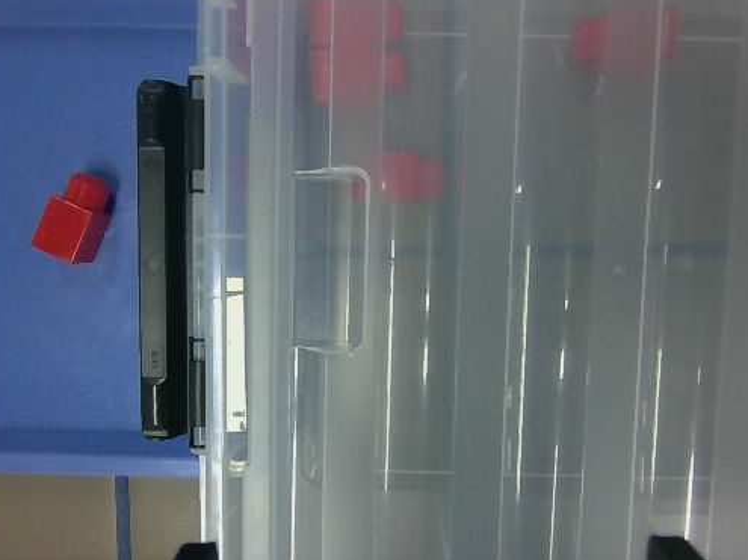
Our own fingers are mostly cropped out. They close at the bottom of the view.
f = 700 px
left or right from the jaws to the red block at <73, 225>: Left.
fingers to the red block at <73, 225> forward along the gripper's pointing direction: 30 centimetres.
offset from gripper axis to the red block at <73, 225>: Left by 21 centimetres, up by 7 centimetres.
